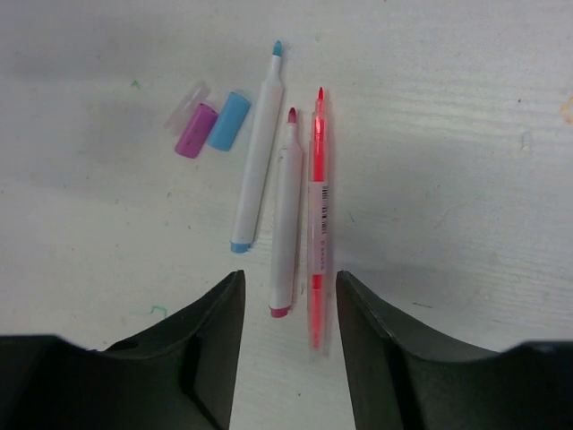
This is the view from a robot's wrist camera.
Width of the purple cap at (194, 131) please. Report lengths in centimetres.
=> 1.2 centimetres
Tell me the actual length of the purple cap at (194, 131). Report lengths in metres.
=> 0.031 metres
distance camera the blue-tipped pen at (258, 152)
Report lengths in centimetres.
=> 18.4 centimetres
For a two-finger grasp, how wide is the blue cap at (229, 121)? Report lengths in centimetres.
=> 1.3 centimetres
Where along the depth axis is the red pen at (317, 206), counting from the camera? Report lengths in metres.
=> 0.185 metres
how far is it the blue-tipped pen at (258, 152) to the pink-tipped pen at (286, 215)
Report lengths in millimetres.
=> 36 millimetres
